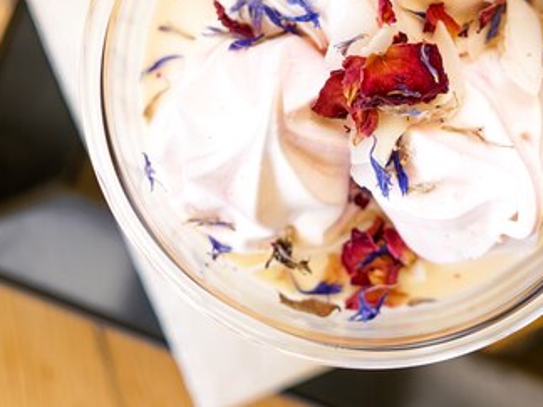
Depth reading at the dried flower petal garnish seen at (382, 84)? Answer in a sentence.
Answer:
The distance between the camera and the dried flower petal garnish seen at (382, 84) comes out to 21.8 centimeters.
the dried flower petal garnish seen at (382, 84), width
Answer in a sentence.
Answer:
The dried flower petal garnish seen at (382, 84) measures 1.9 centimeters across.
